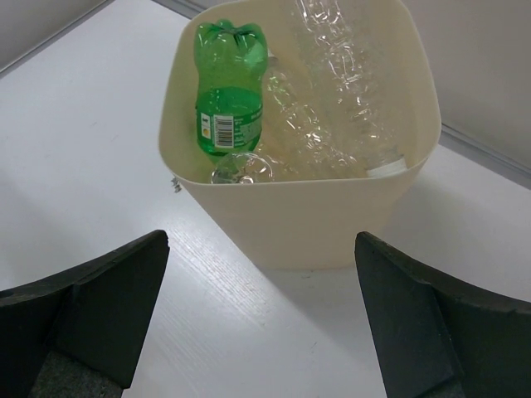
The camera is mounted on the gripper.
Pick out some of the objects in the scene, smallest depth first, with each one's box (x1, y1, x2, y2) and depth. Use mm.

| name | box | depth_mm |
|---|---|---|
| green plastic bottle | [194, 20, 268, 156] | 256 |
| beige trash bin | [159, 0, 441, 269] | 271 |
| clear plastic bottle | [211, 152, 275, 184] | 283 |
| clear plastic bottle | [256, 56, 358, 181] | 308 |

